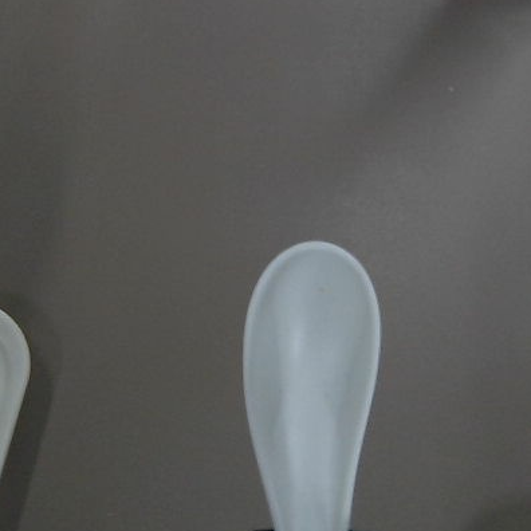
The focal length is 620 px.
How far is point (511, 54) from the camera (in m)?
0.48
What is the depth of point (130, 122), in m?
0.37
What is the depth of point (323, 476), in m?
0.16
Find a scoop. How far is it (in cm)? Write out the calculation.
Pixel: (314, 326)
Opposite edges: (245, 392), (371, 400)
Apparent span = √((371 − 245)² + (400 − 392)²) = 126 px
Real span ≈ 3.7 cm
Distance from the camera = focal length × real span ÷ apparent span = 620 × 3.7 ÷ 126 = 18.2 cm
